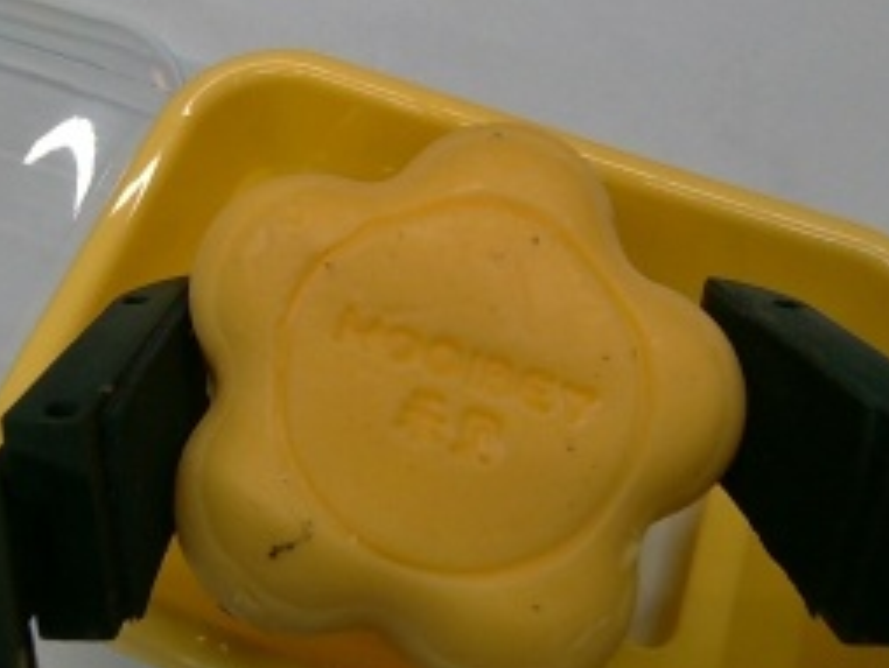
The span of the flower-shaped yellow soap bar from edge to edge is 0.05 m.
